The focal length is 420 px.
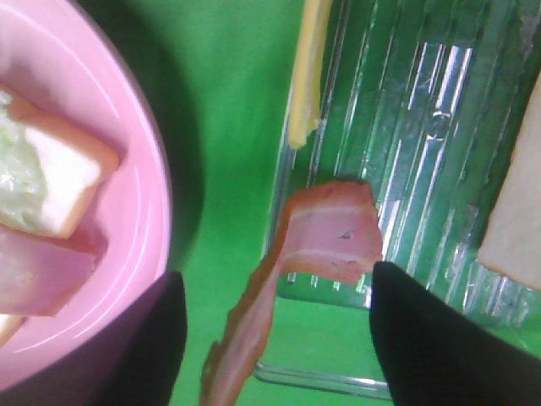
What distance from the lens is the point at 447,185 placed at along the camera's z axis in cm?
19.5

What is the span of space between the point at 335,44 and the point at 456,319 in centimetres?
12.6

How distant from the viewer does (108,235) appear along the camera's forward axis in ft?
0.657

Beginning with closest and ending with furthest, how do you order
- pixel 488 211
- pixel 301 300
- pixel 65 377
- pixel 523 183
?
pixel 65 377 < pixel 523 183 < pixel 488 211 < pixel 301 300

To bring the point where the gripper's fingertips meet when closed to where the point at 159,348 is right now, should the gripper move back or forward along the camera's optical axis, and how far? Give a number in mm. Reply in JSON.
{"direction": "back", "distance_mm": 25}

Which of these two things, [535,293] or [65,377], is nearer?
[65,377]

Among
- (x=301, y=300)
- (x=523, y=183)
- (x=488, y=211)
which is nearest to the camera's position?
(x=523, y=183)

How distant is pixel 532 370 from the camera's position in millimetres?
67

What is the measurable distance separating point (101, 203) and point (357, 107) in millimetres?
124

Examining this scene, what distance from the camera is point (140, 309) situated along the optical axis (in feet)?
0.308

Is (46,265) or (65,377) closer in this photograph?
(65,377)

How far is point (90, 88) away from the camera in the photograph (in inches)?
7.00

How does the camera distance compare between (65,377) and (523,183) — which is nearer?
(65,377)

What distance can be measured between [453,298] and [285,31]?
5.84 inches

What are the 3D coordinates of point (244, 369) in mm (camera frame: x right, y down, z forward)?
(-8, 57, 134)

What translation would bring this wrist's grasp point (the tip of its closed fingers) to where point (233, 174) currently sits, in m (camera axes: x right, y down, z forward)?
(-0.017, -0.037, 0.073)

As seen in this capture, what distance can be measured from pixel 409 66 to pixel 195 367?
7.20 inches

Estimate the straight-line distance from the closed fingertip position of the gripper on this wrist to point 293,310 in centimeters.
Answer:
10.1

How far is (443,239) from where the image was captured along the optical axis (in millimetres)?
201

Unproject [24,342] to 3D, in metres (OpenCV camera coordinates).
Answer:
(-0.122, 0.077, 0.210)

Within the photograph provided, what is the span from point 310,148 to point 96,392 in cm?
14.1

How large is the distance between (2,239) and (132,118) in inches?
2.75

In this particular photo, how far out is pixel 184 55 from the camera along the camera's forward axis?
0.590 ft

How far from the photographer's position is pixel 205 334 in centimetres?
22.0

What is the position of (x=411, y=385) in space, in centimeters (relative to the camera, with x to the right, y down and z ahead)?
(3.0, 4.3, 9.2)

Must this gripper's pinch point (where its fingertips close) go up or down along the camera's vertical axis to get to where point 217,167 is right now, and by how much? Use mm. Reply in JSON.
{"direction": "up", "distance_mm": 41}

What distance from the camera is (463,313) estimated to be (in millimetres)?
210
